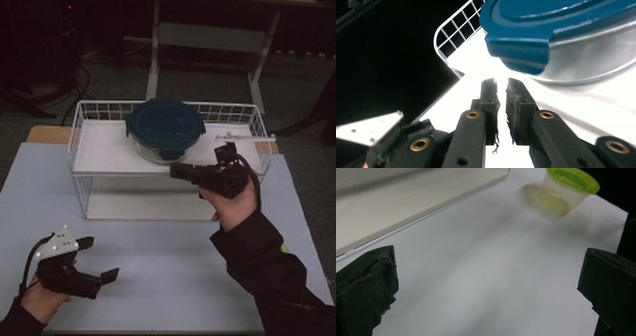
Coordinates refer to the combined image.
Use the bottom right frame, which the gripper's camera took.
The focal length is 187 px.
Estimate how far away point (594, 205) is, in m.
0.432
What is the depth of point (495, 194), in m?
0.356
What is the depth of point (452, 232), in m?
0.257
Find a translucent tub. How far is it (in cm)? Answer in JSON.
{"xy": [562, 196], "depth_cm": 34.1}
